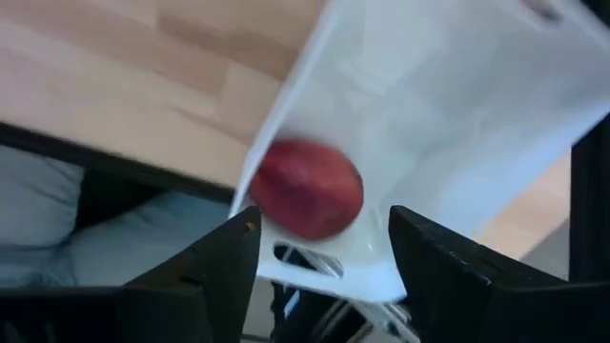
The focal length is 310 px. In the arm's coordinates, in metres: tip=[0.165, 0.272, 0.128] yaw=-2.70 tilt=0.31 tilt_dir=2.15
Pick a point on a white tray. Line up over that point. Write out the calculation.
White tray: pixel (452, 90)
Spot straight below the gripper: (312, 82)
Error right in the image ≈ 0.100 m
Error up in the image ≈ -0.009 m
Image right, in the arm's axes = (cos(yaw), sin(yaw)) = (cos(-2.70), sin(-2.70)) = (-0.904, -0.427)
Image up, in the arm's axes = (-sin(yaw), cos(yaw)) = (0.427, -0.904)
Move = error right × image right + error up × image up = 0.100 × (-0.904, -0.427) + (-0.009) × (0.427, -0.904) = (-0.094, -0.035) m
Target = tip + move = (0.165, 0.272) + (-0.094, -0.035) = (0.071, 0.237) m
Distance to move = √((-0.094)² + (-0.035)²) = 0.100 m
Lined up before moving (within 0.02 m)? 0.100 ≥ 0.02, so no
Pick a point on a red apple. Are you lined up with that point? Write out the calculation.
Red apple: pixel (306, 186)
Spot straight below the gripper: (312, 82)
Error right in the image ≈ -0.007 m
Error up in the image ≈ -0.044 m
Image right, in the arm's axes = (cos(yaw), sin(yaw)) = (cos(-2.70), sin(-2.70)) = (-0.904, -0.427)
Image up, in the arm's axes = (-sin(yaw), cos(yaw)) = (0.427, -0.904)
Move = error right × image right + error up × image up = -0.007 × (-0.904, -0.427) + (-0.044) × (0.427, -0.904) = (-0.012, 0.043) m
Target = tip + move = (0.165, 0.272) + (-0.012, 0.043) = (0.153, 0.315) m
Distance to move = √((-0.012)² + 0.043²) = 0.045 m
Lined up (within 0.02 m)? 0.045 ≥ 0.02, so no
